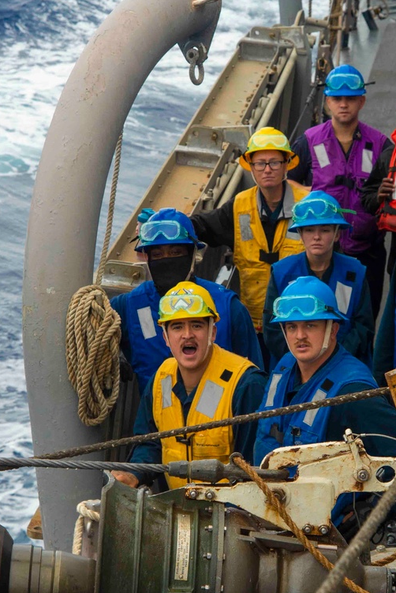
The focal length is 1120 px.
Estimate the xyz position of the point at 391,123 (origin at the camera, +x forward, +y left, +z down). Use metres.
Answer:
(9.02, -1.57, -1.40)

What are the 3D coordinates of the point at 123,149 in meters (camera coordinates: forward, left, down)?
(17.16, 1.12, -2.23)

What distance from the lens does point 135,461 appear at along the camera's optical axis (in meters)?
3.90

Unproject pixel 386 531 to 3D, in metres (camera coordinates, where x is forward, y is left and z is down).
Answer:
(3.60, -0.61, 0.77)

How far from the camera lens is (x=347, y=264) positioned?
4.46m

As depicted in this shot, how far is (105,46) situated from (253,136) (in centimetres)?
118

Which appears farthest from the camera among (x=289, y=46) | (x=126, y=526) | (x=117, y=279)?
(x=289, y=46)

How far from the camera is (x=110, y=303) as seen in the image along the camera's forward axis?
4718mm

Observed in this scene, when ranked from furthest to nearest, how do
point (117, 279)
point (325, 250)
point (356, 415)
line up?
1. point (117, 279)
2. point (325, 250)
3. point (356, 415)

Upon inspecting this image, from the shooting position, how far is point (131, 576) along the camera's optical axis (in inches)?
82.1

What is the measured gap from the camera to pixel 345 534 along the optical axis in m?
3.41

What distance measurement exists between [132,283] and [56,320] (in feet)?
4.67

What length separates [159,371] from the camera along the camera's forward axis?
12.5 ft

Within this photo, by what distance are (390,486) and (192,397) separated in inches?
73.2

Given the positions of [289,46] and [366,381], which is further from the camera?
[289,46]

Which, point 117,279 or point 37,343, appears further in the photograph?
point 117,279

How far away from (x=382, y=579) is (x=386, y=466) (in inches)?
14.7

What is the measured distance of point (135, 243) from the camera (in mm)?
5519

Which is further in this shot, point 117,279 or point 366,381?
point 117,279

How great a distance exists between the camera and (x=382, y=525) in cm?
352

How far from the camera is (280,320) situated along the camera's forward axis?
3.51 meters

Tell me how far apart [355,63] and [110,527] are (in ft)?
30.0

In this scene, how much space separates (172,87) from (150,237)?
15555 mm
